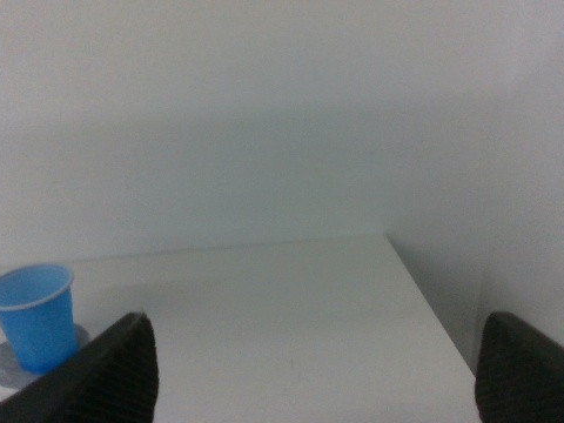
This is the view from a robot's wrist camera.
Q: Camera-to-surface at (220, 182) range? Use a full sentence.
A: Seen from the camera, the surface at (220, 182) lies at a depth of 0.635 metres.
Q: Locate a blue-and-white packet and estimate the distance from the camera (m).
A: I can't see the blue-and-white packet here.
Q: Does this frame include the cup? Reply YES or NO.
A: YES.
